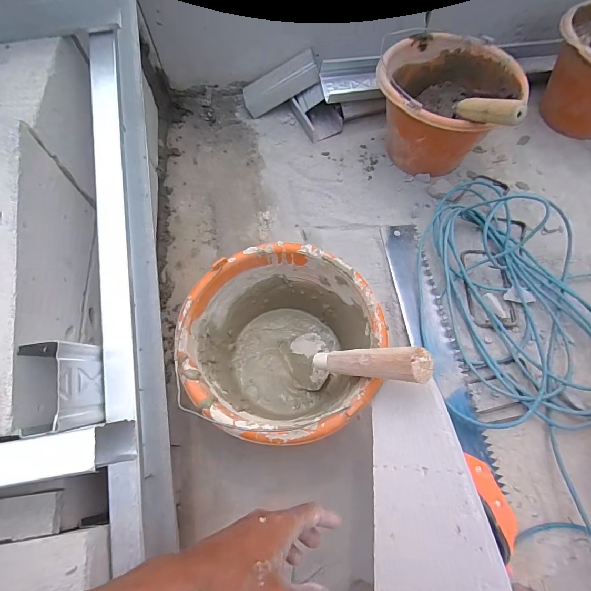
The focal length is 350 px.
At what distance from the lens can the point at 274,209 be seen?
72.7cm

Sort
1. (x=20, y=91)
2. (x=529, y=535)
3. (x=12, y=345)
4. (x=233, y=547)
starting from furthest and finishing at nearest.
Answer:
(x=529, y=535), (x=20, y=91), (x=12, y=345), (x=233, y=547)

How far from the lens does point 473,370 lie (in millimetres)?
550

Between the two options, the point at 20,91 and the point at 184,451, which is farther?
the point at 184,451

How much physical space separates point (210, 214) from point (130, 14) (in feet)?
1.08

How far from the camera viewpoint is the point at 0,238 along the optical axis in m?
0.31

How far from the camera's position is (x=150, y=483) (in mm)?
398

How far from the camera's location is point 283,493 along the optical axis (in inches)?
20.77

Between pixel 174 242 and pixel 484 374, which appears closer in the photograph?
pixel 484 374

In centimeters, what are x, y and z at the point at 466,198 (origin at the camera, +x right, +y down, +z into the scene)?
(34.8, -19.7, 72.0)

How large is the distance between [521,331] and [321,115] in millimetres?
603

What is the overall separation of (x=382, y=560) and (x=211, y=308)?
0.34 m

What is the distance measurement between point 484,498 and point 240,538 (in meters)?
0.36

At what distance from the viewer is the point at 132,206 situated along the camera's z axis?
456 millimetres

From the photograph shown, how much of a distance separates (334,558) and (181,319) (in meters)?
0.38

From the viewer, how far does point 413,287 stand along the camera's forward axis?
2.034 ft

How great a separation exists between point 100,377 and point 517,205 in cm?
80.0

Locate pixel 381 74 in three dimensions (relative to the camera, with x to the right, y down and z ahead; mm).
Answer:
(153, -393, 631)

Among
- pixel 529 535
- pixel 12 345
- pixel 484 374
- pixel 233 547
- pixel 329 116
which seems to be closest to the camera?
pixel 233 547

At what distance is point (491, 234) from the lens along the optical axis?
65.5cm

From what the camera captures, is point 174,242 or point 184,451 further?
point 174,242

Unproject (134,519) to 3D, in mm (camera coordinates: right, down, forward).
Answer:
(-150, 208, 330)

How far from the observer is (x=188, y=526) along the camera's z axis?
48.4cm
